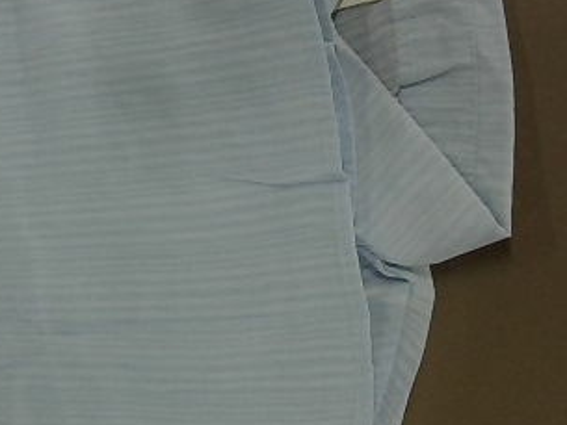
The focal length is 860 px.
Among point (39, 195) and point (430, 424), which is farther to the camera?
point (39, 195)

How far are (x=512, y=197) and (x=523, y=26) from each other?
65mm

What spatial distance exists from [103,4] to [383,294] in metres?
0.178

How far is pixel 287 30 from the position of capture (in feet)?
1.157

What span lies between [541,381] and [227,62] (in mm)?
178

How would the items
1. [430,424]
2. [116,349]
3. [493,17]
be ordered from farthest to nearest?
[116,349], [430,424], [493,17]

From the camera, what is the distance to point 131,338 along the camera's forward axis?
0.387 meters

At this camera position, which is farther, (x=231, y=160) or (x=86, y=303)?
(x=86, y=303)

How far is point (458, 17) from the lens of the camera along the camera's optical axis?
1.086 ft

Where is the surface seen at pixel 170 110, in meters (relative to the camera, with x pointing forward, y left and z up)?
(0.374, 0.050, 0.045)

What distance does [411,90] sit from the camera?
34.0 cm

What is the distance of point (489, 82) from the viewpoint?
1.080ft

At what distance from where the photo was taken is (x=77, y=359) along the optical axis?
395mm

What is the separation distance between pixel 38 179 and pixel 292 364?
0.147 metres

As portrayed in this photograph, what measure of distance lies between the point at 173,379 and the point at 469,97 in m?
0.175

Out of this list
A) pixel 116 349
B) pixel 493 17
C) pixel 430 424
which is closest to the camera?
pixel 493 17

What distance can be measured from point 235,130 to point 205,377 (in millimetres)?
108

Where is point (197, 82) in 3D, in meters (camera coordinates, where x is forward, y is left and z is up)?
(0.368, 0.037, 0.056)

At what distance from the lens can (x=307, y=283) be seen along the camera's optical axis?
355 millimetres

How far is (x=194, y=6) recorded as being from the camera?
1.199ft

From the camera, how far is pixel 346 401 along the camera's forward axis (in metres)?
0.354

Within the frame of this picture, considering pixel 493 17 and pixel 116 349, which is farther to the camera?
pixel 116 349

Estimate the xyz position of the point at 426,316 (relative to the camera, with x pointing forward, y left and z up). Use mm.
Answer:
(346, -56, -41)
